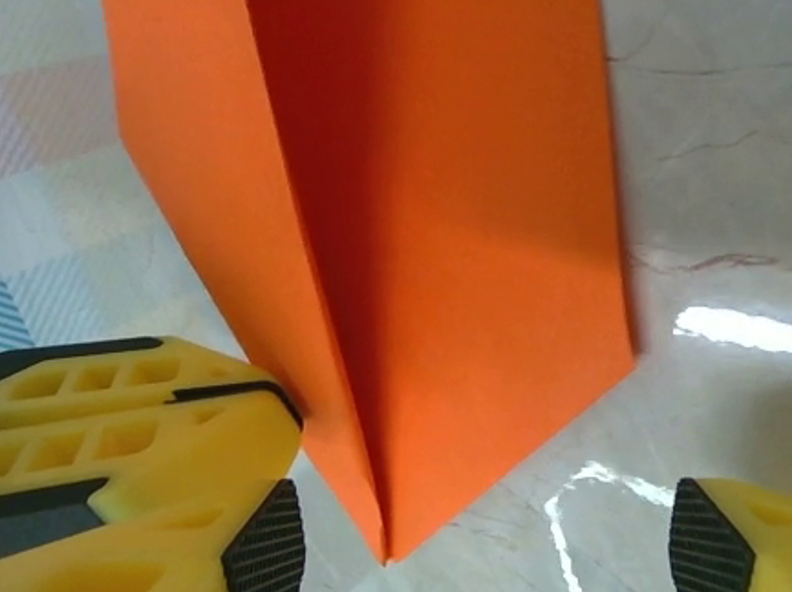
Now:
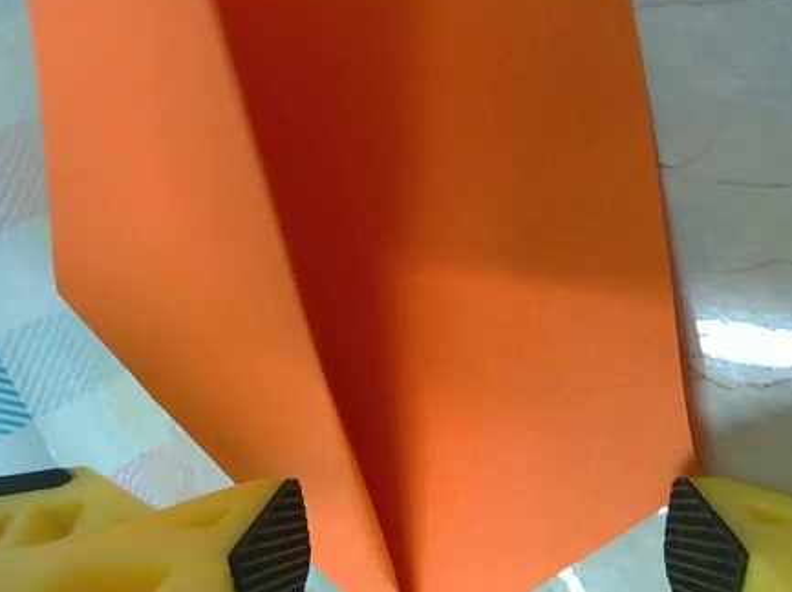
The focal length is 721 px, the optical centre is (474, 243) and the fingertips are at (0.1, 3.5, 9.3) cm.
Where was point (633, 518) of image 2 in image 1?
[580, 406]
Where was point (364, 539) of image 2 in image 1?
[349, 441]
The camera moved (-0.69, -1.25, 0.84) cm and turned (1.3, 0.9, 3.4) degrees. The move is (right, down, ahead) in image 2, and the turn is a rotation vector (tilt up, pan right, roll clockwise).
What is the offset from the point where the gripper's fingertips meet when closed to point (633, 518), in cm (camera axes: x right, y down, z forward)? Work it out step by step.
Match in image 1: (580, 406)
Lens distortion: small
Without the rotation = (580, 406) rotated by (-1.3, -0.9, -3.4) degrees = (579, 417)
Parallax in y = 417 − 518 = -101 px
Pixels from centre = 417 − 243 = 174 px
Depth = (focal length × move down − pixels from centre × move ahead) / parallax = (721 × (-1.25) − 174 × 0.84) / (-101) = (-901.25 − 146.16) / (-101) = -1047.41 / (-101) = 10.4 cm
Right of the camera = (x − centre x) × depth / focal length = (633 − 474) × 10.4 / 721 = 2.3 cm
Down from the camera = (y − centre y) × depth / focal length = (518 − 243) × 10.4 / 721 = 4.0 cm
From the fingertips = (right, down, depth) − fingertips = (2.3, 4.0, 10.4) − (0.1, 3.5, 9.3) = (2.2, 0.5, 1.1) cm
Would the fingertips close on that exact spot? maybe
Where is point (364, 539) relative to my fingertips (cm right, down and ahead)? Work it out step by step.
Match in image 1: (349, 441)
Lens distortion: small
Without the rotation = (349, 441) rotated by (-1.3, -0.9, -3.4) degrees = (349, 467)
Parallax in y = 467 − 539 = -72 px
Pixels from centre = 467 − 243 = 224 px
Depth = (focal length × move down − pixels from centre × move ahead) / parallax = (721 × (-1.25) − 224 × 0.84) / (-72) = (-901.25 − 188.16) / (-72) = -1089.41 / (-72) = 15.1 cm
Right of the camera = (x − centre x) × depth / focal length = (364 − 474) × 15.1 / 721 = -2.3 cm
Down from the camera = (y − centre y) × depth / focal length = (539 − 243) × 15.1 / 721 = 6.2 cm
From the fingertips = (right, down, depth) − fingertips = (-2.3, 6.2, 15.1) − (0.1, 3.5, 9.3) = (-2.4, 2.7, 5.8) cm
Would the fingertips close on that exact spot? no
